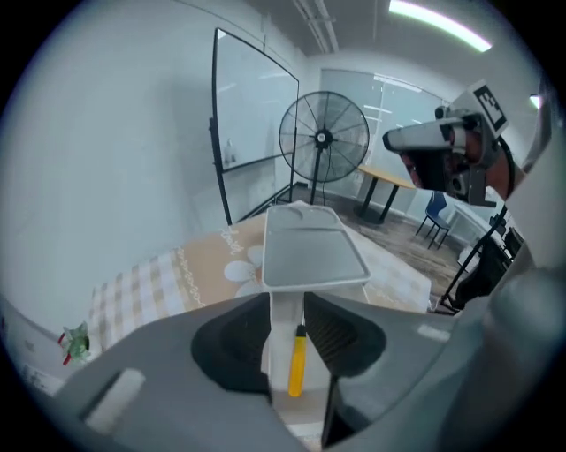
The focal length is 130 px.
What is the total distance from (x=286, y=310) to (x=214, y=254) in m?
0.239

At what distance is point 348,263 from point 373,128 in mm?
2540

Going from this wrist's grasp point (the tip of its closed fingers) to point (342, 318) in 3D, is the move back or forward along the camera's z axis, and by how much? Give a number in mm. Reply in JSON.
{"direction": "back", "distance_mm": 51}

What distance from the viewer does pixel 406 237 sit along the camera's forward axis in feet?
5.286

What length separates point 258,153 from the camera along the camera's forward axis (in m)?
0.967

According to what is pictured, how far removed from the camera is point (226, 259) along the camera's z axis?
1.079ft

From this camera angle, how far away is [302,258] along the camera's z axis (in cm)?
24.1

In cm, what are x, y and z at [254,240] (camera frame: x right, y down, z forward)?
(-9.0, 3.9, 38.8)

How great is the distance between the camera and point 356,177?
217.9cm

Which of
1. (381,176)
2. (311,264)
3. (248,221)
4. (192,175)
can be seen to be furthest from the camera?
(381,176)

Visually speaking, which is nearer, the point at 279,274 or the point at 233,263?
the point at 279,274

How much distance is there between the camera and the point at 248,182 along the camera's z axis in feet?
4.469

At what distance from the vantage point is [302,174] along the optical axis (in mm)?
1175

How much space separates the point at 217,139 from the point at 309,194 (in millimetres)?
2027

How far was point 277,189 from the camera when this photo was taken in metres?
1.982

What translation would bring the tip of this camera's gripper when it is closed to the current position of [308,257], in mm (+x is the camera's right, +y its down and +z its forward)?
(36, 2, 132)

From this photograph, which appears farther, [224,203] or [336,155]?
[336,155]

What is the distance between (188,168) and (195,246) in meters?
0.732

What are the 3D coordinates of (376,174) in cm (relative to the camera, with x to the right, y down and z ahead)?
(111.8, -65.0, 137.8)

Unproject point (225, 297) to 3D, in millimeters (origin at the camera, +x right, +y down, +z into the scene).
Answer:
(-125, 149, 248)

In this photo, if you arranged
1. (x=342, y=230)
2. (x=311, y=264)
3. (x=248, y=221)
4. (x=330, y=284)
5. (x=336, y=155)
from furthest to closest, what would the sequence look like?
(x=336, y=155) > (x=248, y=221) > (x=342, y=230) > (x=311, y=264) > (x=330, y=284)

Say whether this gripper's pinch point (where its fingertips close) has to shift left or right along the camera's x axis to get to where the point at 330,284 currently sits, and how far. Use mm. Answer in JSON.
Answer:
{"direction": "right", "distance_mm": 64}

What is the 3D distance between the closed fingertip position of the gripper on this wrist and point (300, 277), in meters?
0.104

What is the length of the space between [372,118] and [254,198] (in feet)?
7.365

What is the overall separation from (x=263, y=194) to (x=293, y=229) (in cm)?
150.6

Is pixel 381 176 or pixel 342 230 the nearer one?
pixel 342 230

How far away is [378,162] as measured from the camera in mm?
1876
